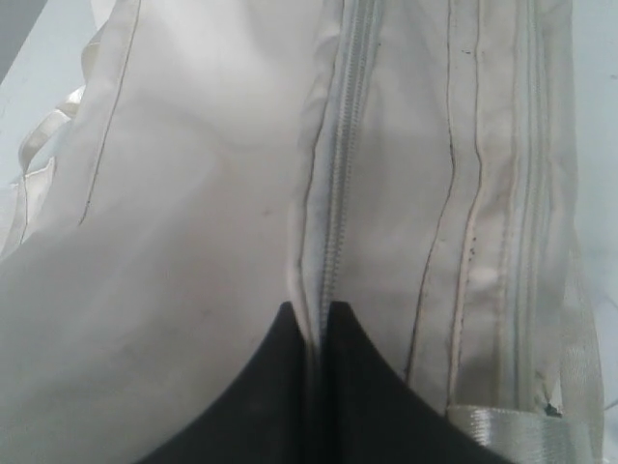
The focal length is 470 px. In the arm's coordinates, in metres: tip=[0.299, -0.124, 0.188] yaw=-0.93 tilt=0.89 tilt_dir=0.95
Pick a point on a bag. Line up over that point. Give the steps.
Bag: at (408, 125)
Spot straight below the gripper: (418, 403)
Gap right in the picture ≈ 0.026 m (measured parallel to the ground, though from here the point appears left of the landing spot)
Gap up in the picture ≈ 0.089 m
Picture right, in the arm's axes = (cos(yaw), sin(yaw)) = (cos(-0.93), sin(-0.93)) = (0.598, -0.802)
Picture up, in the arm's axes = (-sin(yaw), cos(yaw)) = (0.802, 0.598)
Move = gap right · picture right + gap up · picture up = 0.026 · (0.598, -0.802) + 0.089 · (0.802, 0.598) = (0.087, 0.032) m
Goal = tip + move = (0.299, -0.124) + (0.087, 0.032) = (0.386, -0.092) m
Length of the move = √(0.087² + 0.032²) = 0.093 m
Lined up to begin with (within 0.02 m)? 0.093 ≥ 0.02, so no
